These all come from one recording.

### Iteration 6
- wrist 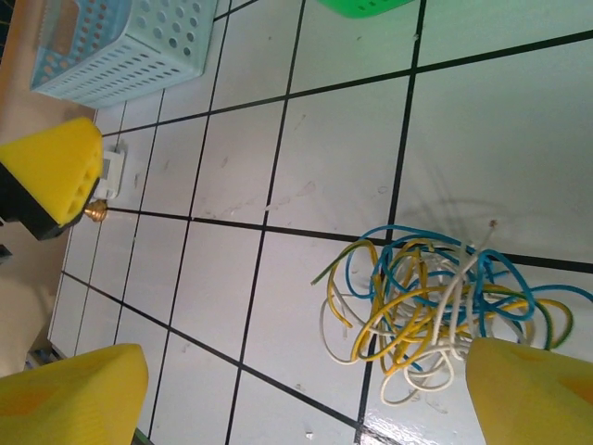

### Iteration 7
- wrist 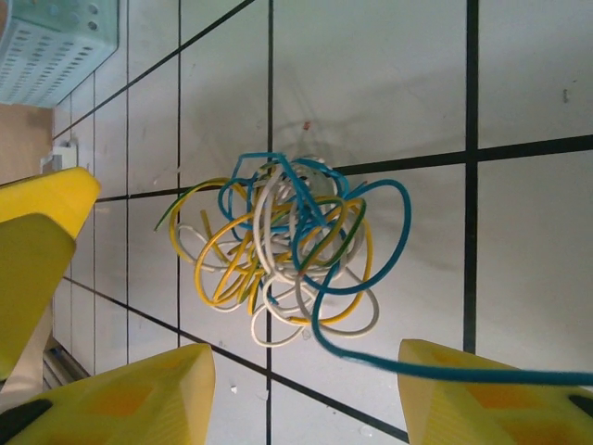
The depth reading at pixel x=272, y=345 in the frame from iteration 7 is 17.8 cm.

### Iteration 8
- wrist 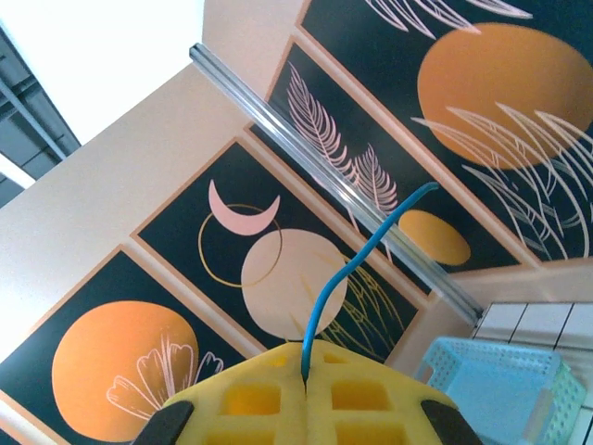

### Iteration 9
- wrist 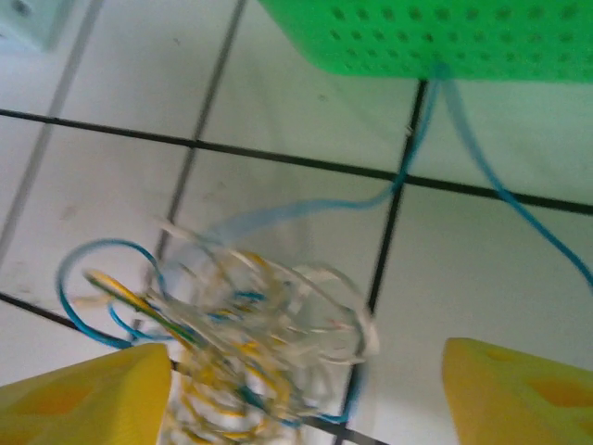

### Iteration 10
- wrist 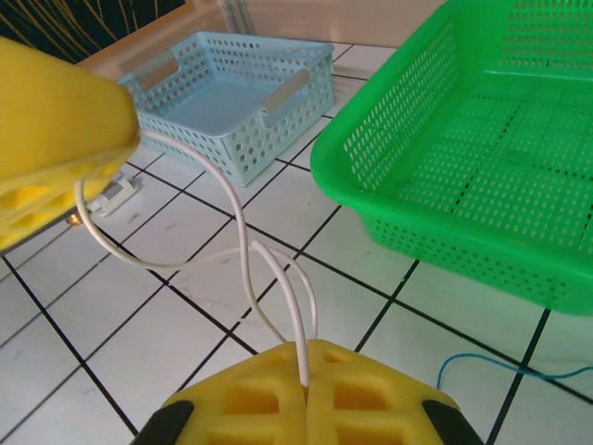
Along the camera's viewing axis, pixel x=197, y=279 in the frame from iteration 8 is 77.7 cm out.
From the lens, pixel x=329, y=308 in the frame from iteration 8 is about 84.9 cm away.

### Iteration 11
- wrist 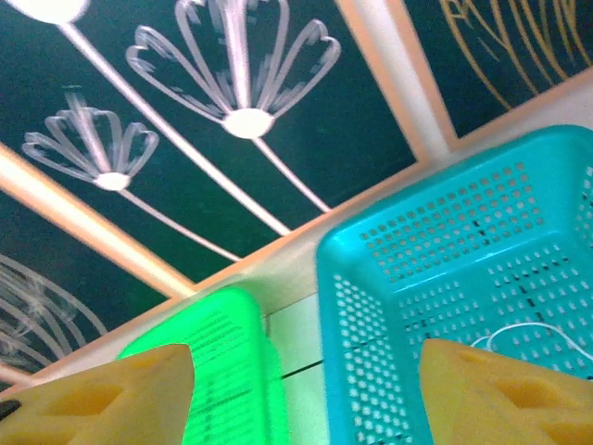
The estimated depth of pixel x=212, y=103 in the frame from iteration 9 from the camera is 18.2 cm.
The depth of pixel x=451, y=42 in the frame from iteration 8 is 47.7 cm.
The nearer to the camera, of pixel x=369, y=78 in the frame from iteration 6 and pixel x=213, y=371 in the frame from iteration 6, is pixel x=369, y=78 in the frame from iteration 6.
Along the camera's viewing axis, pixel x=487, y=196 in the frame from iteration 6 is 17.3 cm out.
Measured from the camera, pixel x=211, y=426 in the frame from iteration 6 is 27.1 cm away.
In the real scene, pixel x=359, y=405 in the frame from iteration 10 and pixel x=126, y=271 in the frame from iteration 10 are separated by 37.9 cm, point to point.
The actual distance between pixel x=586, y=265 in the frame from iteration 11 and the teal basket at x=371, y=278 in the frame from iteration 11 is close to 19.5 cm.
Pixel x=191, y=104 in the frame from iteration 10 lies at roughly 61.6 cm from the camera.
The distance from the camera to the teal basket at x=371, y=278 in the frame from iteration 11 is 40.1 cm.
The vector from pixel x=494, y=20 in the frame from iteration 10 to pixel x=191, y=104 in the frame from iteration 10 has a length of 45.4 cm.
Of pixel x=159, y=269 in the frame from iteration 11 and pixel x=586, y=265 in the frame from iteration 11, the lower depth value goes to pixel x=586, y=265 in the frame from iteration 11.
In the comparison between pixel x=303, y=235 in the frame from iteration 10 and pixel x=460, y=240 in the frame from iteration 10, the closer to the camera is pixel x=460, y=240 in the frame from iteration 10.
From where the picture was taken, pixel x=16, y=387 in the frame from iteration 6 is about 7.0 cm away.
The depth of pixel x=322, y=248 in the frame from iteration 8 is 87.3 cm.
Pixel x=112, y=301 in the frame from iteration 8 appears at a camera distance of 71.9 cm.
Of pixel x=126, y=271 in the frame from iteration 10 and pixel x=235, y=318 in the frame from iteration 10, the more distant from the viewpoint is pixel x=126, y=271 in the frame from iteration 10.
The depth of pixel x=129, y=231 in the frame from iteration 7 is 32.7 cm.
